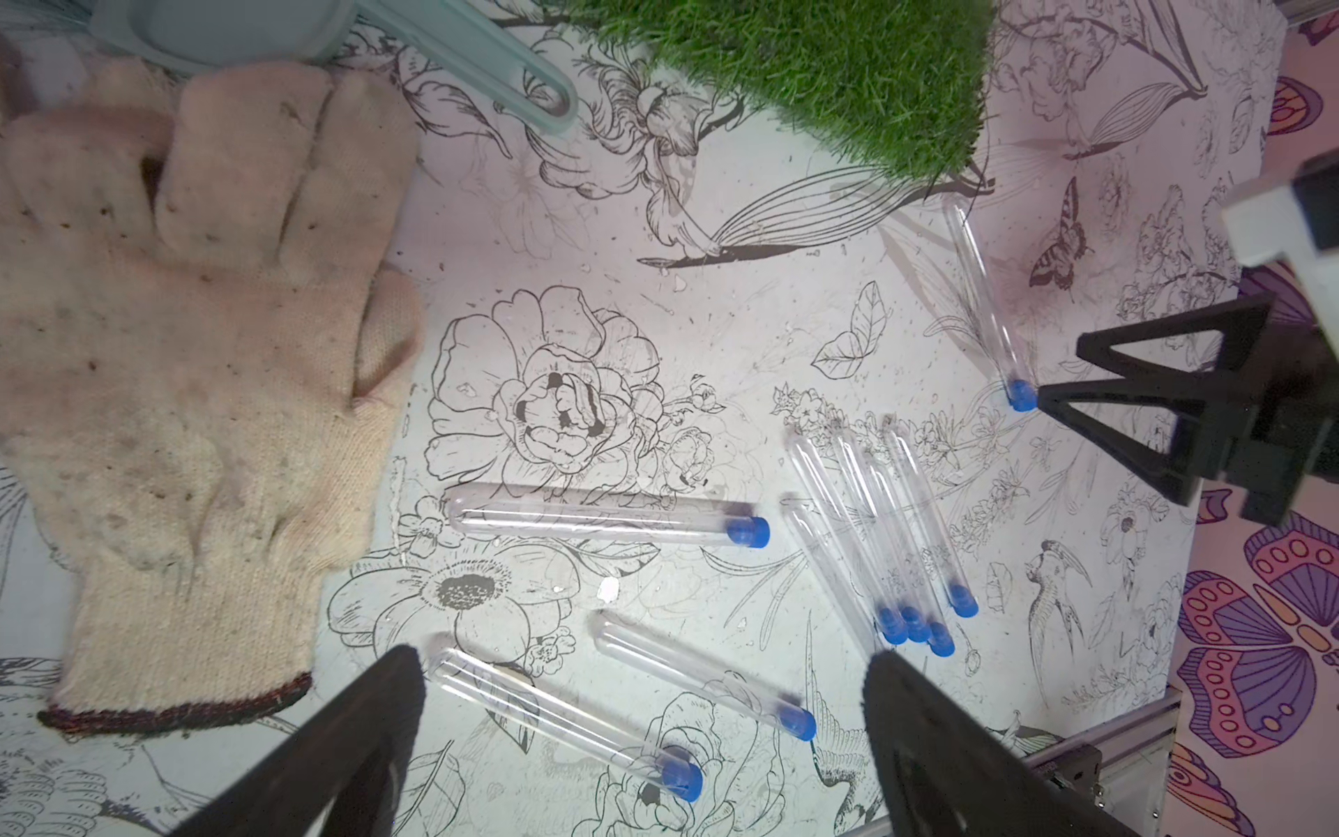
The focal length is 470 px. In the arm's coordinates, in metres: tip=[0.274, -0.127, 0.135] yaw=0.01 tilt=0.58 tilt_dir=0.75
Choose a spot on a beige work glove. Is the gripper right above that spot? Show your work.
Beige work glove: at (211, 347)
Spot straight below the gripper: (527, 512)
Error right in the picture ≈ -0.098 m
Error up in the picture ≈ 0.066 m
Picture right, in the arm's axes = (cos(yaw), sin(yaw)) = (cos(0.01), sin(0.01)) = (1.000, 0.010)
Picture up, in the arm's axes = (-sin(yaw), cos(yaw)) = (-0.010, 1.000)
Move = error right * picture right + error up * picture up = -0.098 * (1.000, 0.010) + 0.066 * (-0.010, 1.000) = (-0.099, 0.065) m
Target = tip + move = (0.274, -0.127) + (-0.099, 0.065) = (0.175, -0.062) m
Length of the move = sqrt((-0.099)^2 + 0.065^2) = 0.118 m
Lined up (within 0.02 m)? 0.118 >= 0.02, so no
